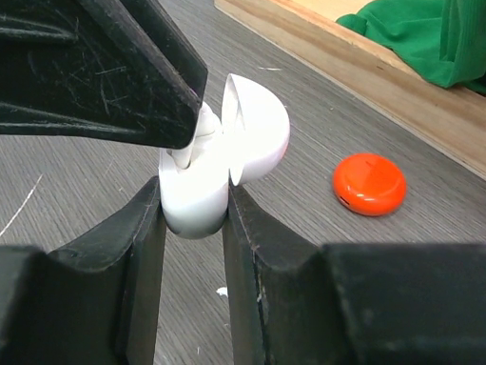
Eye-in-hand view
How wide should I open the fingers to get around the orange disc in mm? Best guess: 49 millimeters.
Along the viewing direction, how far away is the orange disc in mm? Depth: 258 millimeters.
